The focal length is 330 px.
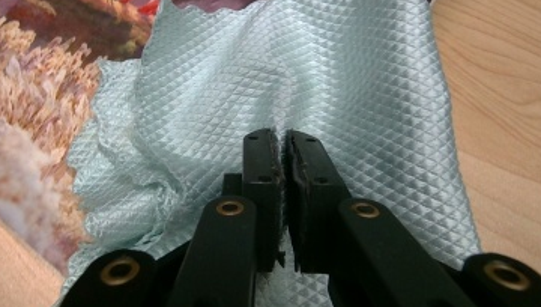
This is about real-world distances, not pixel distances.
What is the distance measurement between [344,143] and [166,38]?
0.06 m

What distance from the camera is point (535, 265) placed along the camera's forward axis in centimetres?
12.6

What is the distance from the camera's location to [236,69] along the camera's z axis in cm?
10.1

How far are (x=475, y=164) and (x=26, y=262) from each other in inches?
6.79

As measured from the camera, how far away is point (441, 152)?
0.09 meters

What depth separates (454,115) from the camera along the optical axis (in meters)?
0.14

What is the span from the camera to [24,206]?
105mm

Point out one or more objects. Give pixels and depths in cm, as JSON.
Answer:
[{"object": "magazine", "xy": [2, 110], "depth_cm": 11.4}, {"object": "cloth", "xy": [340, 57], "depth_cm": 10.5}]

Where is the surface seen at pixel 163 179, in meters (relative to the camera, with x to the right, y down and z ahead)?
(-0.033, 0.008, 0.097)

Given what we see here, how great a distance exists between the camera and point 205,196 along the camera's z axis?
0.09 m

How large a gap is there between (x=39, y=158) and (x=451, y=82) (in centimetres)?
16.8

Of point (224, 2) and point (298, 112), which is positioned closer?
point (298, 112)

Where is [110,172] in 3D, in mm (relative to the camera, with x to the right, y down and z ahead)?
(-49, 6, 97)

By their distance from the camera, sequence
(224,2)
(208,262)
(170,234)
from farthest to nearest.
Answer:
(224,2) → (170,234) → (208,262)

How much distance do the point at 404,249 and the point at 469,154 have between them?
9.8 centimetres

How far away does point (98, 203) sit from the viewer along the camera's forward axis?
9.6 cm

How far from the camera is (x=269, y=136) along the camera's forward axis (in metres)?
0.09

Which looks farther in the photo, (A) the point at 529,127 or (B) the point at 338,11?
(A) the point at 529,127
